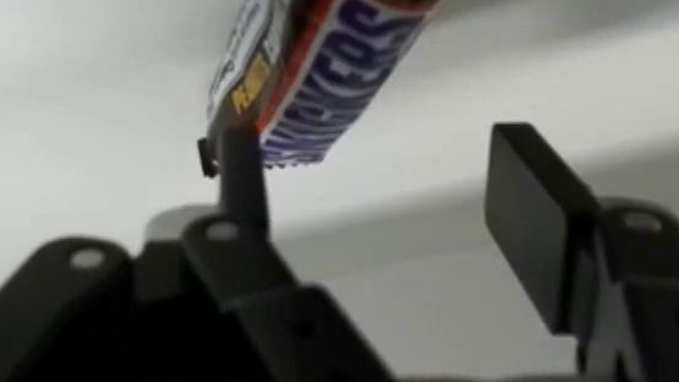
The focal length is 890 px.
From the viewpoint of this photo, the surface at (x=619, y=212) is 13 centimeters away.
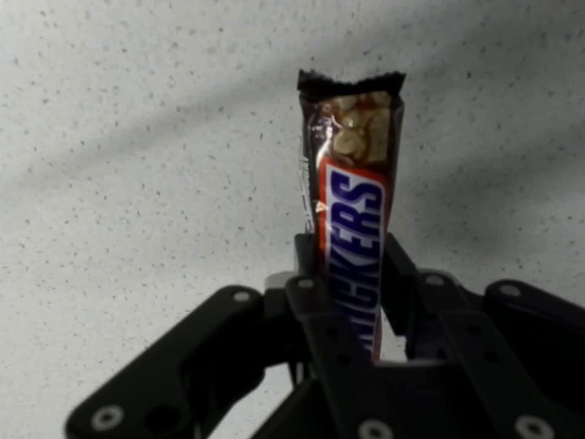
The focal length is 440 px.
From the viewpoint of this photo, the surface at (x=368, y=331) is 16 centimeters away.
